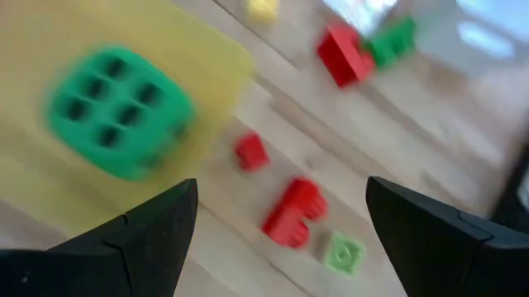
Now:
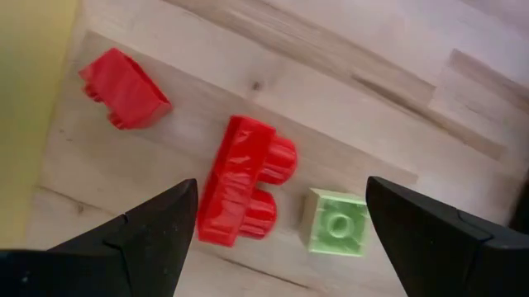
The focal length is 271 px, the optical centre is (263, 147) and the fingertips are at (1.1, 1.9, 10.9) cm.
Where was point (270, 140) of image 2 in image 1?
[314, 193]
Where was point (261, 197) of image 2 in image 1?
[302, 226]
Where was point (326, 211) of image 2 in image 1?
[336, 244]
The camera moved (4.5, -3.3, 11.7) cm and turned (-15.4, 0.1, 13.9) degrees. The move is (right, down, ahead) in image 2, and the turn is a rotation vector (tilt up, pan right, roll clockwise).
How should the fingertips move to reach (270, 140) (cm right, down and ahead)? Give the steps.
In image 1: (314, 193)
Lens distortion: small
Corrected for the turn = (314, 193) rotated by (15.4, -0.1, -13.9) degrees = (314, 107)
Disparity in x = 314 - 270 = 44 px
Pixels from centre = 314 - 263 = 51 px
Depth = (focal length * move right - pixels from centre * move ahead) / disparity = (271 * 4.5 - 51 * 11.7) / 44 = (1219.5 - 596.7) / 44 = 622.8 / 44 = 14.2 cm
Right of the camera = (x - centre x) * depth / focal length = (270 - 263) * 14.2 / 271 = 0.4 cm
Down from the camera = (y - centre y) * depth / focal length = (140 - 147) * 14.2 / 271 = -0.4 cm
From the fingertips = (right, down, depth) - fingertips = (0.4, -0.4, 14.2) - (1.1, 1.9, 10.9) = (-0.7, -2.3, 3.3) cm
Between the fingers? no
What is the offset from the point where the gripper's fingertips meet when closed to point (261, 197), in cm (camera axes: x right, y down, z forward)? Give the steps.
In image 1: (302, 226)
Lens distortion: small
Corrected for the turn = (302, 226) rotated by (15.4, -0.1, -13.9) degrees = (309, 141)
Disparity in y = 141 - 197 = -56 px
Pixels from centre = 141 - 147 = -6 px
Depth = (focal length * move down - pixels from centre * move ahead) / disparity = (271 * (-3.3) - (-6) * 11.7) / (-56) = (-894.3 - (-70.2)) / (-56) = -824.1 / (-56) = 14.7 cm
Right of the camera = (x - centre x) * depth / focal length = (261 - 263) * 14.7 / 271 = -0.1 cm
Down from the camera = (y - centre y) * depth / focal length = (197 - 147) * 14.7 / 271 = 2.7 cm
From the fingertips = (right, down, depth) - fingertips = (-0.1, 2.7, 14.7) - (1.1, 1.9, 10.9) = (-1.2, 0.8, 3.8) cm
Between the fingers? no
